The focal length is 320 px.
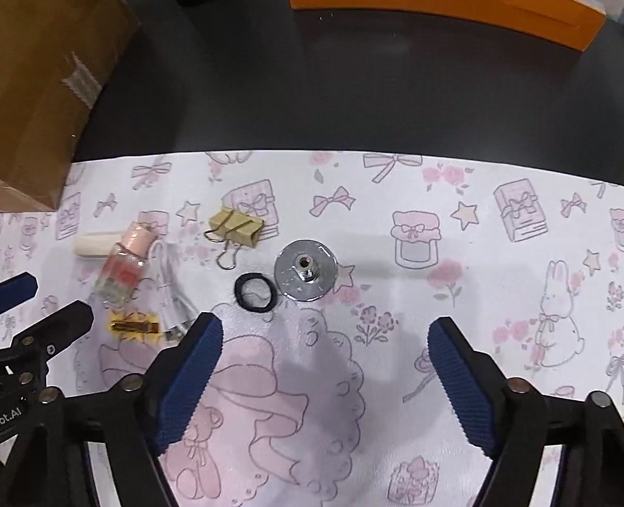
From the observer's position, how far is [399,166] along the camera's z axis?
0.198 meters

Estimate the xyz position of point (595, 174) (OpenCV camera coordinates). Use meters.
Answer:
(0.228, -0.060, 0.175)

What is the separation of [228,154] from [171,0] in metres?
0.303

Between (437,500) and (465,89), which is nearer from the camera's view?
(437,500)

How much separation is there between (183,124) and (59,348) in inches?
7.60

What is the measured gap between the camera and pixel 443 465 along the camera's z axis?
0.496 ft

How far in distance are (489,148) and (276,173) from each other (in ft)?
0.497

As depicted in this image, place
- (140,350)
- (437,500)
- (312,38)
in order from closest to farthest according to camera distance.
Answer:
1. (437,500)
2. (140,350)
3. (312,38)

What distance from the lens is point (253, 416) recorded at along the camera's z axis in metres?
0.175

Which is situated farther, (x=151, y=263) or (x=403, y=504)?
(x=151, y=263)

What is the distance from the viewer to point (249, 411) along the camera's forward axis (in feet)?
0.578

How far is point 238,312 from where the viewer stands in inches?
7.51

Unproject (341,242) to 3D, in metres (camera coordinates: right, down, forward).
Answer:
(0.018, -0.006, 0.192)

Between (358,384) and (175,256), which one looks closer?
(358,384)

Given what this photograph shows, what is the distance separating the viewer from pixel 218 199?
21.0 cm

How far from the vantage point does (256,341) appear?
0.185m

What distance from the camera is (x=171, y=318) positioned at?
0.636ft

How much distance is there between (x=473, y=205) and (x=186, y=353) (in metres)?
0.182

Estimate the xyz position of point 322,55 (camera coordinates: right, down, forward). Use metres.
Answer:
(0.008, -0.164, 0.229)

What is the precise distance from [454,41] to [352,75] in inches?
4.27

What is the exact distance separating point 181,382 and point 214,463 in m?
0.139

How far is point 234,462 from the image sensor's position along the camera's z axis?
0.555 ft

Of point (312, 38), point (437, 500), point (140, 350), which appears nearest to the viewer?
point (437, 500)
